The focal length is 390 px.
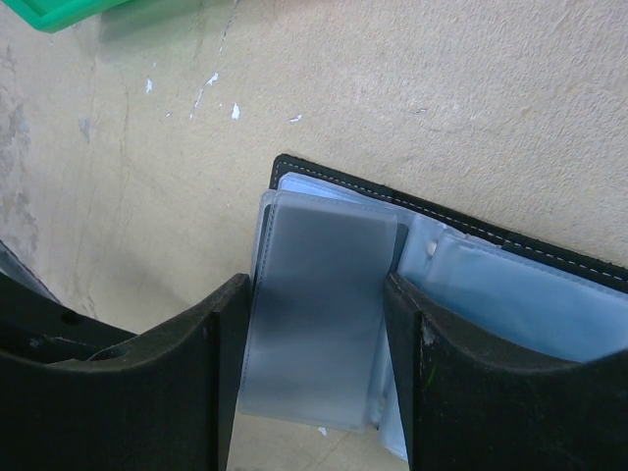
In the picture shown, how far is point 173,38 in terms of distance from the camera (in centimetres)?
19.8

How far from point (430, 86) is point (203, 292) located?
168 millimetres

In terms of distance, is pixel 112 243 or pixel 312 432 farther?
pixel 112 243

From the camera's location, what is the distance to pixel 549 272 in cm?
11.2

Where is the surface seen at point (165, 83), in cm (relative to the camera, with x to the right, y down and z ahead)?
(-8.5, -8.6, 21.0)

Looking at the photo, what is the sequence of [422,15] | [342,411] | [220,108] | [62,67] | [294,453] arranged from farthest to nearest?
[62,67] > [294,453] > [220,108] > [342,411] > [422,15]

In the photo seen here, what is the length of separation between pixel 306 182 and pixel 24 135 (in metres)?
0.313

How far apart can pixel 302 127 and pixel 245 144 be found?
3.5cm

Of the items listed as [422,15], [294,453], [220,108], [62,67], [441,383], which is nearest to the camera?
[441,383]

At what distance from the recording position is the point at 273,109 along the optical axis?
0.561 feet

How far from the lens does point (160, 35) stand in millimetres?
204

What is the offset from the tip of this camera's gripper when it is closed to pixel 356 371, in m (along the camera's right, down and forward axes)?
(0.015, 0.036, 0.002)

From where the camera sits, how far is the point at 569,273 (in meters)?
0.112

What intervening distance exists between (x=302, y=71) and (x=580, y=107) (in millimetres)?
101

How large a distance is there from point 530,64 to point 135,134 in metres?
0.214

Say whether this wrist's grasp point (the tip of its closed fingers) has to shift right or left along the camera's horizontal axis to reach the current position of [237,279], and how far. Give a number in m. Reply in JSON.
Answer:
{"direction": "left", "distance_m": 0.028}

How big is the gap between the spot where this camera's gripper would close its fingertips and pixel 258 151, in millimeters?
71

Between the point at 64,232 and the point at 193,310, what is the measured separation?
28.8cm

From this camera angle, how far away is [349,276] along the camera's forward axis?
0.143 metres

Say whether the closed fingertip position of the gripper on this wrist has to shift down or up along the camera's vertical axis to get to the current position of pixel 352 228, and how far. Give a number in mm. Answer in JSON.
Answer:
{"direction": "up", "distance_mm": 20}

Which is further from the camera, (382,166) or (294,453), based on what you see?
(294,453)

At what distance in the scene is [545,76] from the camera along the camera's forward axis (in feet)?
0.367

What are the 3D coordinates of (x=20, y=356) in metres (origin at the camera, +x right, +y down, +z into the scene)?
(-0.116, 0.045, 0.147)

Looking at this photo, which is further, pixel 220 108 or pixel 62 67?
pixel 62 67

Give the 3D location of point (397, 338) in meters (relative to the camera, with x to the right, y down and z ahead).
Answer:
(0.025, 0.031, 0.124)

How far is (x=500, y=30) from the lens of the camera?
11.6 centimetres

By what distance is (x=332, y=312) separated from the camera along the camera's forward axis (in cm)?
14.6
